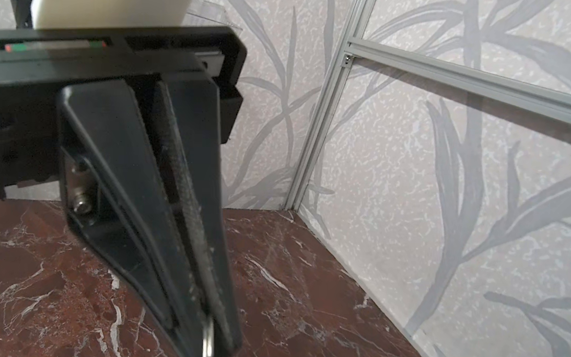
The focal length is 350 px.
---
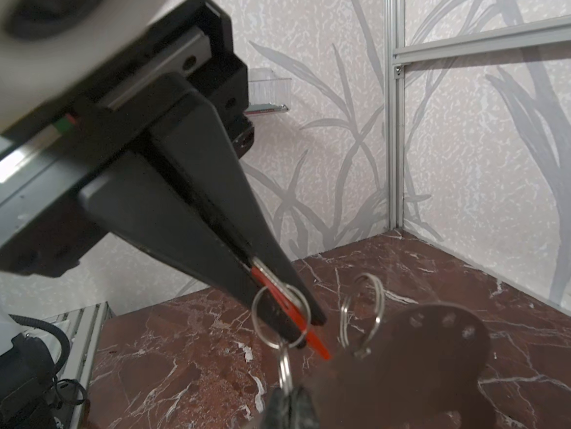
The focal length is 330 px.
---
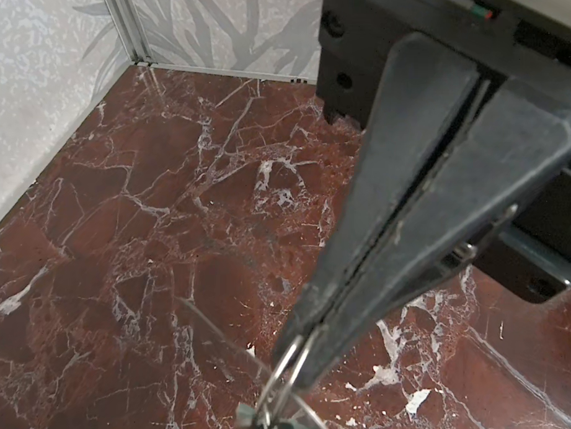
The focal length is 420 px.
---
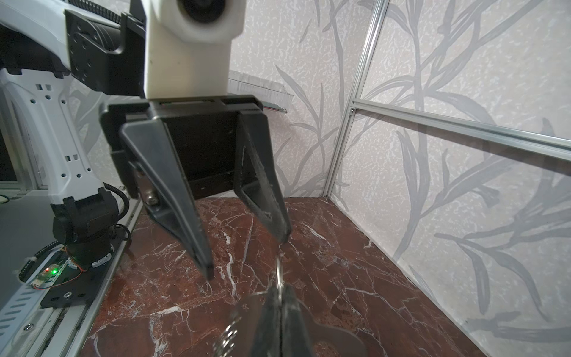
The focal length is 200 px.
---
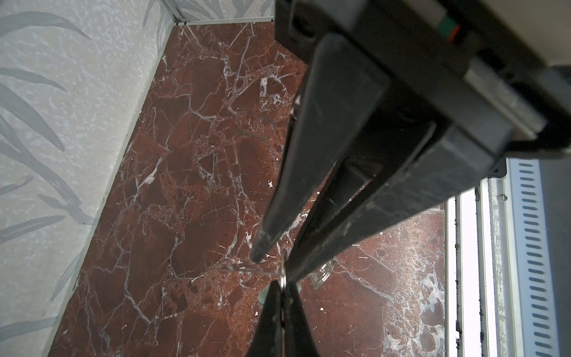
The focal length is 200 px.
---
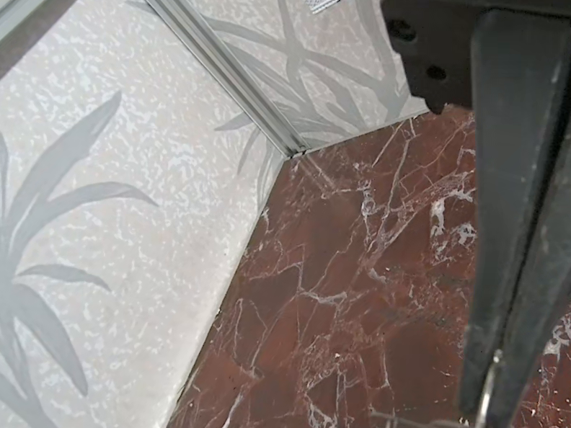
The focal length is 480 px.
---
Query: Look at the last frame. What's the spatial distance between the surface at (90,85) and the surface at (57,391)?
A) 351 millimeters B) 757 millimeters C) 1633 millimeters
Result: A
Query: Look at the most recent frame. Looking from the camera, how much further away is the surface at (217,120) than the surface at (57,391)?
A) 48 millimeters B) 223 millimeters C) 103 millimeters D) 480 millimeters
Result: B
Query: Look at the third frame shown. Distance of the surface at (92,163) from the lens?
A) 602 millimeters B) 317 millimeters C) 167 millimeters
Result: A
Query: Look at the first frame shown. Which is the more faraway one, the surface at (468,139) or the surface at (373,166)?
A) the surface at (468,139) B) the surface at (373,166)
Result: B
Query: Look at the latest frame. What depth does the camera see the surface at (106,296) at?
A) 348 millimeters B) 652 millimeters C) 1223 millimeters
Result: B
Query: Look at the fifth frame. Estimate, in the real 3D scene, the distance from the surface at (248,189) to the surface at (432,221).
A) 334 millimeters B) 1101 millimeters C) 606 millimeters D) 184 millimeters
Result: A
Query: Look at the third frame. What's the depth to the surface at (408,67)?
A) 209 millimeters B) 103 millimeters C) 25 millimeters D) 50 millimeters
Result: B
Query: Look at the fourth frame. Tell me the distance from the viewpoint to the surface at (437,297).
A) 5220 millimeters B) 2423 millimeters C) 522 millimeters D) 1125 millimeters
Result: C
